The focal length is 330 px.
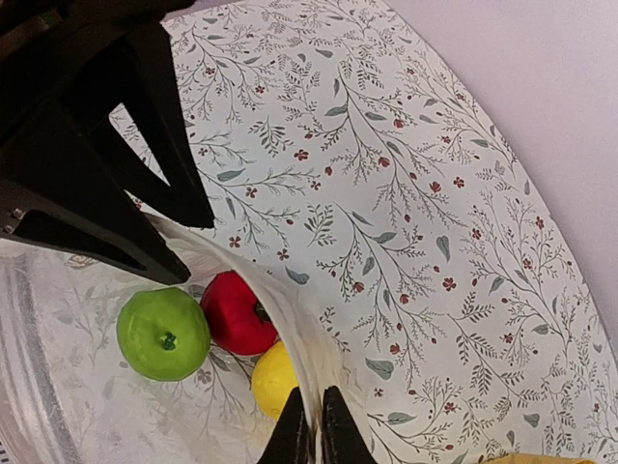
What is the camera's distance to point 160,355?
0.219 m

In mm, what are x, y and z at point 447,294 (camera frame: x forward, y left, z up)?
(351, -158, -74)

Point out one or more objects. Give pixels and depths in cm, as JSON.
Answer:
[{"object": "green apple", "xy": [163, 333], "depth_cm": 21.9}, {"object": "yellow lemon", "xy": [275, 378], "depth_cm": 23.5}, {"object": "red round fruit", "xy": [235, 311], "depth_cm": 25.4}]

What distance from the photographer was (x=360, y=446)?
0.203 feet

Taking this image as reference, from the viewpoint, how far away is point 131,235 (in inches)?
3.28

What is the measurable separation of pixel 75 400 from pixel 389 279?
38.2 centimetres

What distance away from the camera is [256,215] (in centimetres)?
36.6

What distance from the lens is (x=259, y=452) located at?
10.76 inches

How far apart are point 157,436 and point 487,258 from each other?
431 mm

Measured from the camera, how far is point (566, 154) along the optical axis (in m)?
0.364

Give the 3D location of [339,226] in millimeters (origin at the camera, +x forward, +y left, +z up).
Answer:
(370, -33, 4)

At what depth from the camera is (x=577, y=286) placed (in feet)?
1.214

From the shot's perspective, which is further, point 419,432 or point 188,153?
point 419,432

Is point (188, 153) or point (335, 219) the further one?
point (335, 219)

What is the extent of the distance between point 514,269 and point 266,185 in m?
0.333

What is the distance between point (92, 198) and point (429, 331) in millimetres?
344

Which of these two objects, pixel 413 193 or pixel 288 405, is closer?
pixel 288 405

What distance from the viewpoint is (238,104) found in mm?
423
